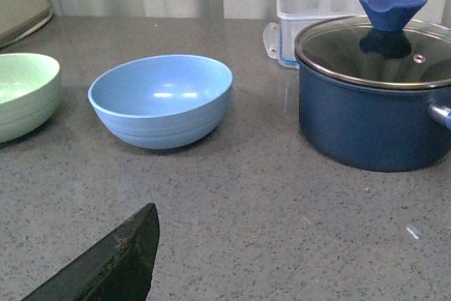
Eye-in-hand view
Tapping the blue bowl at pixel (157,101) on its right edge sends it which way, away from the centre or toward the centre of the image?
away from the centre
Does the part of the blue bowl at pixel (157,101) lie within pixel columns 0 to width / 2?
yes
